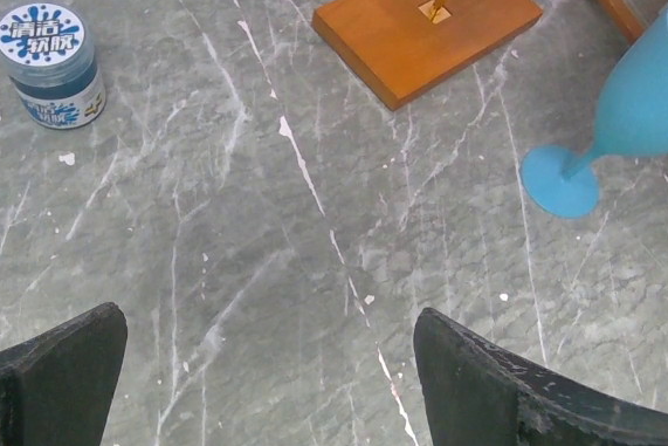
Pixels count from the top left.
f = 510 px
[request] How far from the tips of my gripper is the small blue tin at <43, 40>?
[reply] It measures 0.308 m.
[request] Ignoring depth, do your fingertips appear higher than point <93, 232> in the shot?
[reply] No.
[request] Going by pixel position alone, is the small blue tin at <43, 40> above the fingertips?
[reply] Yes.
